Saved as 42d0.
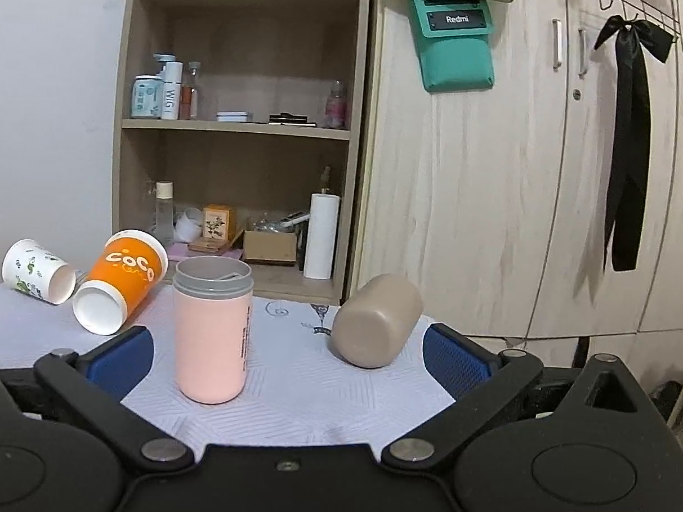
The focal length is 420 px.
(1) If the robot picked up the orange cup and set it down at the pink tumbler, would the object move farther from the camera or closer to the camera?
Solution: closer
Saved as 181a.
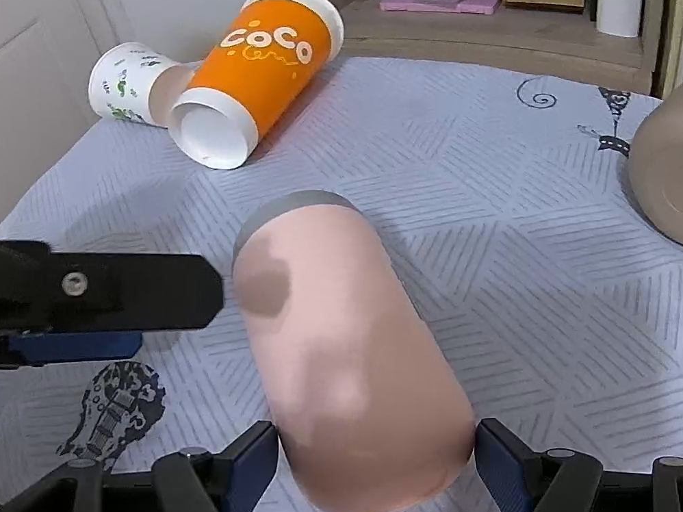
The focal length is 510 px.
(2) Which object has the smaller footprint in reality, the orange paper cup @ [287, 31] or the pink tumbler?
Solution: pink tumbler
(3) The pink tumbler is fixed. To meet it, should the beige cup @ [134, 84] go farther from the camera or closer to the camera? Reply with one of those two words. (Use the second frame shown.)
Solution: closer
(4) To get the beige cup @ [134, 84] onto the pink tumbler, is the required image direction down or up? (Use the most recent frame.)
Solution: down
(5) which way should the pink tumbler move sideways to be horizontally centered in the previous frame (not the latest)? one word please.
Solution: right
